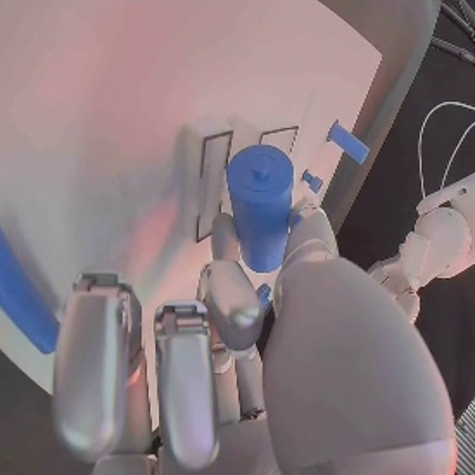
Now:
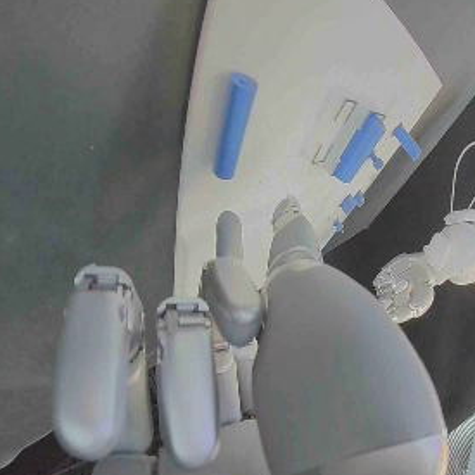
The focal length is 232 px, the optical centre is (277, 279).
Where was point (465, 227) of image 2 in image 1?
[442, 212]
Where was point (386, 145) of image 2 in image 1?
[324, 157]
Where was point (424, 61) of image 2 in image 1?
[346, 31]
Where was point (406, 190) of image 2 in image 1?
[371, 184]
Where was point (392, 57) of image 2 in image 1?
[288, 39]
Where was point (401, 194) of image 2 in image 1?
[366, 190]
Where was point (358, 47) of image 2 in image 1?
[204, 47]
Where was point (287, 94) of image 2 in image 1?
[96, 189]
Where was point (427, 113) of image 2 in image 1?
[372, 96]
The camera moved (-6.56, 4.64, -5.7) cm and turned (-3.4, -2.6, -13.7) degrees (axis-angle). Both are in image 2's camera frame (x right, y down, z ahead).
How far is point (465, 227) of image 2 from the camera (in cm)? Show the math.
In image 1: (442, 212)
Lens distortion: too large to triangulate
Depth by eye ≈ 32.9 cm
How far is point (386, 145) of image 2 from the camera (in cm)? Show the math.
In image 1: (324, 157)
Lens distortion: too large to triangulate
Depth by eye ≈ 29.9 cm
